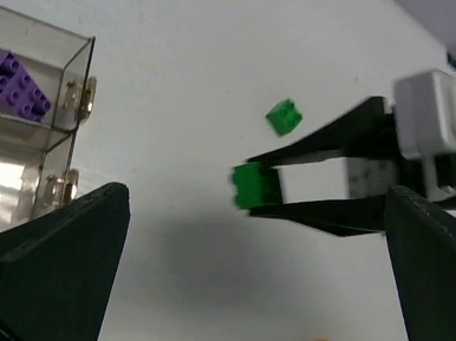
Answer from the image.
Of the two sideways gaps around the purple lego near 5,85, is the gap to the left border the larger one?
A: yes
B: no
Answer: B: no
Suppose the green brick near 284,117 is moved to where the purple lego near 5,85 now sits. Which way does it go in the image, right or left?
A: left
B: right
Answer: A: left
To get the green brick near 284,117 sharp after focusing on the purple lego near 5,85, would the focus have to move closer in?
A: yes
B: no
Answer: B: no
